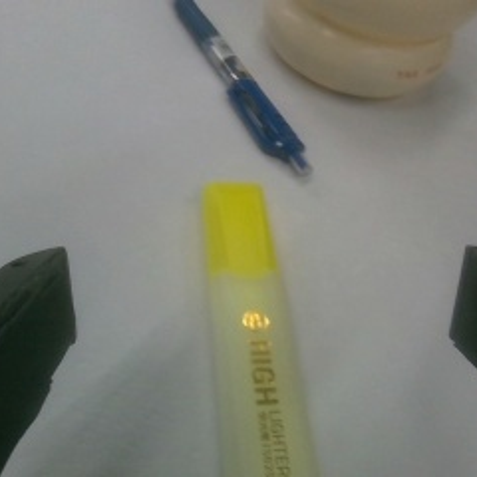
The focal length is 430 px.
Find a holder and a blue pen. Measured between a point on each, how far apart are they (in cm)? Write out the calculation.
Holder: pixel (366, 50), depth ≈ 20.0 cm
Blue pen: pixel (247, 94), depth ≈ 20.1 cm
Gap across the image ≈ 5.9 cm
Depth gap = 20.1 - 20.0 = 0.1 cm
Total distance = sqrt(gap across the image^2 + depth gap^2) = sqrt(5.9^2 + 0.1^2) = 5.9 cm
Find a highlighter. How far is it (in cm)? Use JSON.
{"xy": [251, 336], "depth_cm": 13.8}
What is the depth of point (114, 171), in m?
0.176
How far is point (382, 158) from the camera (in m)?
0.205
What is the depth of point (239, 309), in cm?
14.1
